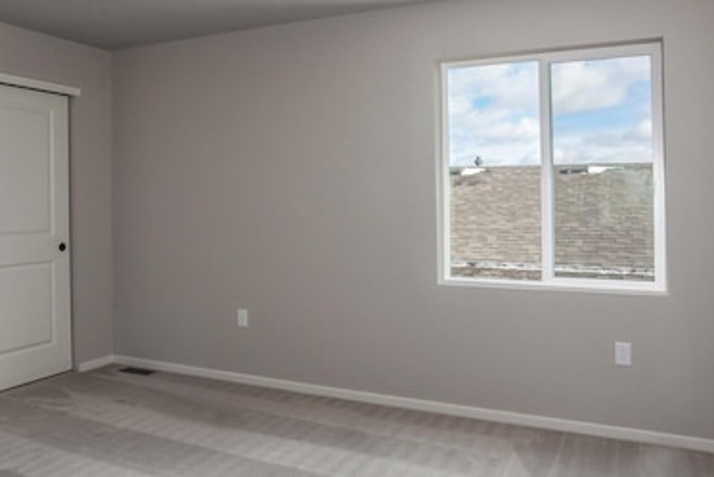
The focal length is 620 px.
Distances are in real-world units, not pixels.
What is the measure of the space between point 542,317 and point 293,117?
6.79ft

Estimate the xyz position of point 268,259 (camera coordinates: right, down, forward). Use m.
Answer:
(-0.63, 0.15, 4.33)

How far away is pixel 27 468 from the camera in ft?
9.64

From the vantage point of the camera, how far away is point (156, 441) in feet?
10.9

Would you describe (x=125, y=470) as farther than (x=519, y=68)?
No

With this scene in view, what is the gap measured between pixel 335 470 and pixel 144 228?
8.85 feet

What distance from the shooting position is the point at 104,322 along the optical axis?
490cm

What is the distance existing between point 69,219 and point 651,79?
405 cm

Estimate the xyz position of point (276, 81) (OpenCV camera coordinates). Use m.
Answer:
(-0.56, -1.08, 4.25)

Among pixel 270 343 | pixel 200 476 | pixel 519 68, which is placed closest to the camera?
pixel 200 476

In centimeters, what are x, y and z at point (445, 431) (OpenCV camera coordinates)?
(49, 109, 347)

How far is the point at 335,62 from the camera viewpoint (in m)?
4.04

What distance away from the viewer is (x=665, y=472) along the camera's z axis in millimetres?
2936

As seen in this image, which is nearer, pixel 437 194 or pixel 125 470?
pixel 125 470

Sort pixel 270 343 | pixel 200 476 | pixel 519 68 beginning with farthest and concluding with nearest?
pixel 270 343 → pixel 519 68 → pixel 200 476

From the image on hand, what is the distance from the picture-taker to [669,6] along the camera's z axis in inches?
127

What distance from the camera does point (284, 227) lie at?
14.0 feet

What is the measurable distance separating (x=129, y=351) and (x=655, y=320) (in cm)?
383

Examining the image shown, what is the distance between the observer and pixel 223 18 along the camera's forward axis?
4.06 metres

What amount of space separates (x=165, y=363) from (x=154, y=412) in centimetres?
103

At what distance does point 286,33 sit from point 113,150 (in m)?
1.77

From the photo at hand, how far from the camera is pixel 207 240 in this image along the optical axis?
456cm

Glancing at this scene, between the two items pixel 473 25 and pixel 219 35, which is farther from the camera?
pixel 219 35
